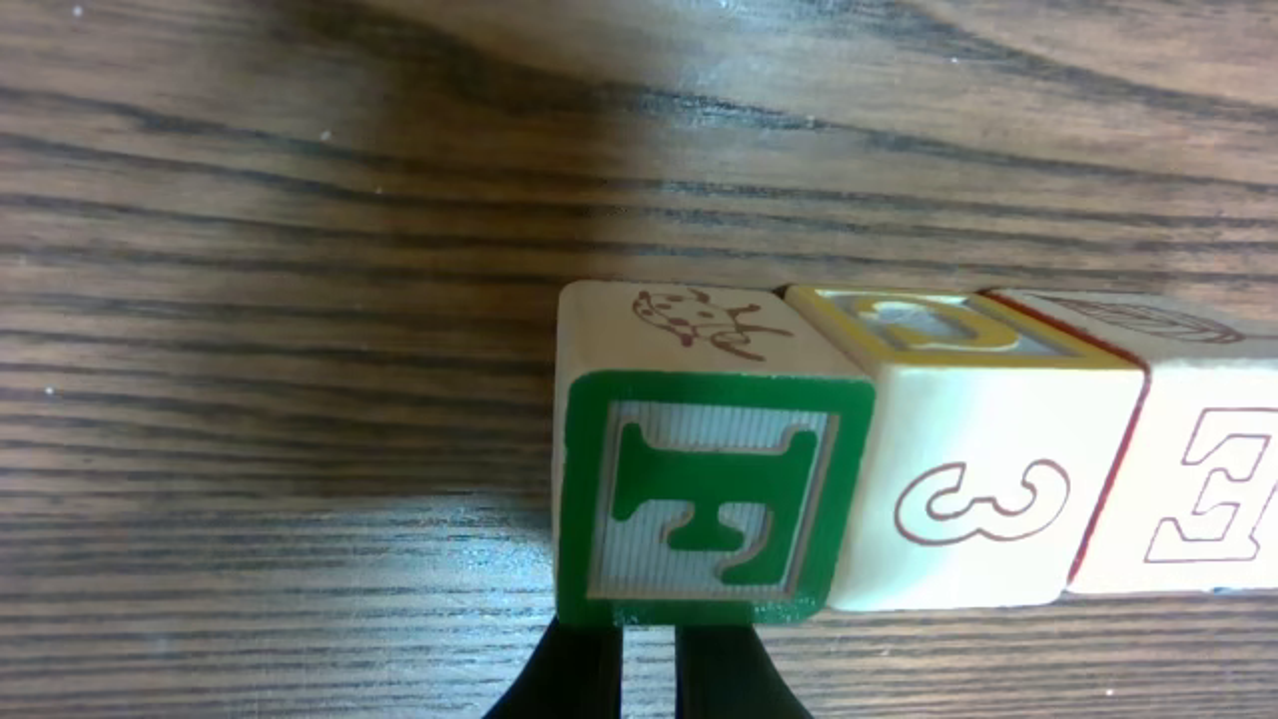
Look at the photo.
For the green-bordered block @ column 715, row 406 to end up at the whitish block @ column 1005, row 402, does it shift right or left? right
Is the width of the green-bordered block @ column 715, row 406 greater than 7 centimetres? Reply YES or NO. NO.
